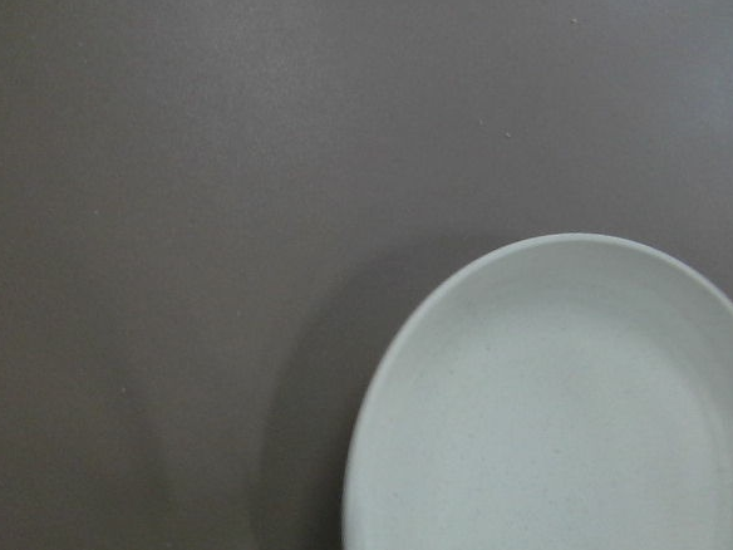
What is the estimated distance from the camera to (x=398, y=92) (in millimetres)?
249

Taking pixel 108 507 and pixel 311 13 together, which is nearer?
pixel 108 507

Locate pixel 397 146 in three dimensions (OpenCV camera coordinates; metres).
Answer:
(0.013, -0.053, 0.243)

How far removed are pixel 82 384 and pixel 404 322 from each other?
11.3 centimetres

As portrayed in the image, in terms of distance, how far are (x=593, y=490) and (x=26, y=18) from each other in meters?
0.27

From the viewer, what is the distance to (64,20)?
0.680 ft

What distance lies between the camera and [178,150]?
0.689 feet

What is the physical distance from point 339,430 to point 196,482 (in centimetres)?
5.0

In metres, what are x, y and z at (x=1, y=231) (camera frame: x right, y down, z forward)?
(-0.115, -0.014, 0.184)

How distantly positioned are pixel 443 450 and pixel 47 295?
0.468ft

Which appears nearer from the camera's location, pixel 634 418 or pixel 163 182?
pixel 163 182

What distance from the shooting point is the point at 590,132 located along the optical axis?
283mm

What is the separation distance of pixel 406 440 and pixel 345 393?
1.05 inches

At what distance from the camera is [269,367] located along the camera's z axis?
20.2 centimetres

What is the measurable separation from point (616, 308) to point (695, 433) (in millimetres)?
67

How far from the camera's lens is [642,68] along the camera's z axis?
0.31 meters

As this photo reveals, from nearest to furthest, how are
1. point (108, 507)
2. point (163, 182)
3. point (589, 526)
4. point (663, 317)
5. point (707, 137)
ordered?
1. point (108, 507)
2. point (163, 182)
3. point (589, 526)
4. point (663, 317)
5. point (707, 137)

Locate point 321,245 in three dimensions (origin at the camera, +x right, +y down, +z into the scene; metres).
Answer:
(-0.017, -0.011, 0.220)

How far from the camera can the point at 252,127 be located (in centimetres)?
22.2

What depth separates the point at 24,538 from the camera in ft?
0.54

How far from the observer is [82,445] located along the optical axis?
0.579 feet

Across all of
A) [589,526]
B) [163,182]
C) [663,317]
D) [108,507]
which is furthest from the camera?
[663,317]

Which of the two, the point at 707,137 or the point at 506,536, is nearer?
the point at 506,536
